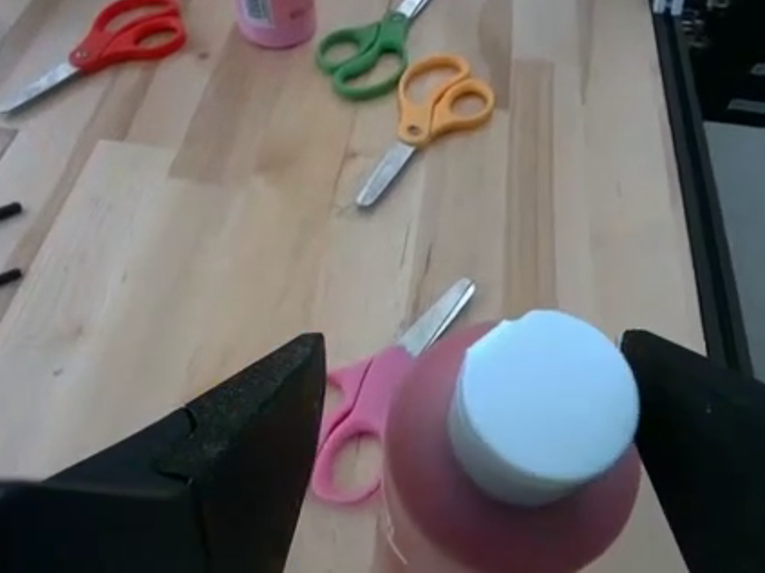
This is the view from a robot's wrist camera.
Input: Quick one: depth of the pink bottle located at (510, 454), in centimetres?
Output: About 8.2 centimetres.
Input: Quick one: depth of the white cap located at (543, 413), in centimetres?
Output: About 8.4 centimetres.
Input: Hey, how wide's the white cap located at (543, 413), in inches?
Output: Somewhere near 1.2 inches.
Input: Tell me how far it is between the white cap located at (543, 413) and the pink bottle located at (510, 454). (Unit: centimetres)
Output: I'd say 0.8 centimetres.
